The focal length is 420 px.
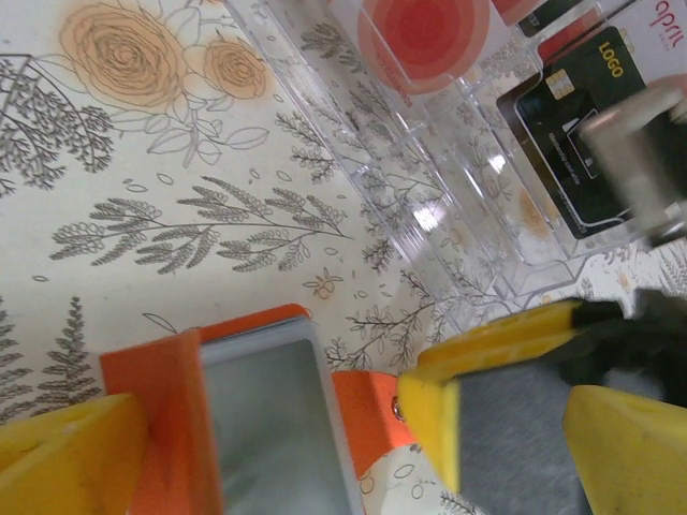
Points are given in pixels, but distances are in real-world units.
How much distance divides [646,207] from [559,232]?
11.4 cm

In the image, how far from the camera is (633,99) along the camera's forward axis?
0.346ft

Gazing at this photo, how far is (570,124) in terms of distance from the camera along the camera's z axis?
7.59 inches

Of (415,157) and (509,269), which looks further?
(509,269)

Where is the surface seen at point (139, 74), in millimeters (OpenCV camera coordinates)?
(-74, -65, 148)

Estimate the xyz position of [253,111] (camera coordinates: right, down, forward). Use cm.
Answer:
(-3.9, -6.1, 17.3)

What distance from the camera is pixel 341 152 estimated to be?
0.642ft

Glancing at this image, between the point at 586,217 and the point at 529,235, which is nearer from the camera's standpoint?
the point at 586,217

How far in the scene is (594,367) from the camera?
0.10 m

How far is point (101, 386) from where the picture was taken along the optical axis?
119mm

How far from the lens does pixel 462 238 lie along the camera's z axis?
23.7 cm

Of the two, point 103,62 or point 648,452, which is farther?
point 103,62

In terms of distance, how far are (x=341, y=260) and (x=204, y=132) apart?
75 mm

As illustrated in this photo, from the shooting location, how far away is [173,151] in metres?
0.15

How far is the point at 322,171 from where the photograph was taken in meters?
0.19

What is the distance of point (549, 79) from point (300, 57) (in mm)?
115

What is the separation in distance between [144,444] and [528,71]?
206mm

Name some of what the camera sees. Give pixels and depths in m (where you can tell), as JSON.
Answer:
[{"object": "black card", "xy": [585, 94], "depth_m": 0.185}, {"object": "clear tray", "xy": [451, 215]}, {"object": "card holder", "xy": [151, 376]}]
